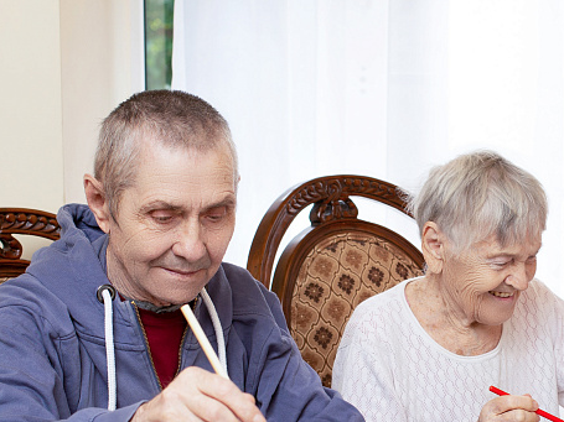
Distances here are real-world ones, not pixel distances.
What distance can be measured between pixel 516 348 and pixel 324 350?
43 cm

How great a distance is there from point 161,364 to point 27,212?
1.84ft

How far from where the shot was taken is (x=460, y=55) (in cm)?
311

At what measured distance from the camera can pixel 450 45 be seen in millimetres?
3104

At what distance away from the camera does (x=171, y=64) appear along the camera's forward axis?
125 inches

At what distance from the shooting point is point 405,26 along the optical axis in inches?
122

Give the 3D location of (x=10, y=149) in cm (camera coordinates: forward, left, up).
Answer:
(223, 49, 11)

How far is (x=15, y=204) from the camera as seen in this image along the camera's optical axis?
2239 mm

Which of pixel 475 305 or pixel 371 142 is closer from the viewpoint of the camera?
pixel 475 305

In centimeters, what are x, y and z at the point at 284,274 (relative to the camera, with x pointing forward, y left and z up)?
(226, -1, -12)

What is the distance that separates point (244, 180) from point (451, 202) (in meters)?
1.26

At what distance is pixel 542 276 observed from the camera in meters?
3.18

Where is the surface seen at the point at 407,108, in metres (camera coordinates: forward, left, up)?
(3.13, -0.33, 0.27)

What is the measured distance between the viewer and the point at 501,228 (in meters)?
1.89

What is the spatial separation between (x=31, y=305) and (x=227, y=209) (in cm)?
27

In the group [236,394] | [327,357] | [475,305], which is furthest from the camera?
[327,357]

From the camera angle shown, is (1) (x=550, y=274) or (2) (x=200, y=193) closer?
(2) (x=200, y=193)

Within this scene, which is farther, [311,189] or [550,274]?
[550,274]

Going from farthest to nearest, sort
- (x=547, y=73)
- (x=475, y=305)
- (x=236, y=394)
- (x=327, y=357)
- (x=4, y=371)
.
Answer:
1. (x=547, y=73)
2. (x=327, y=357)
3. (x=475, y=305)
4. (x=4, y=371)
5. (x=236, y=394)

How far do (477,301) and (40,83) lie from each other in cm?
89

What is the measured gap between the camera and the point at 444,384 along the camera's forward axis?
1967 millimetres

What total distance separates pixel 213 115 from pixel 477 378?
73cm

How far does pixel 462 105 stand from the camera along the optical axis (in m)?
3.13
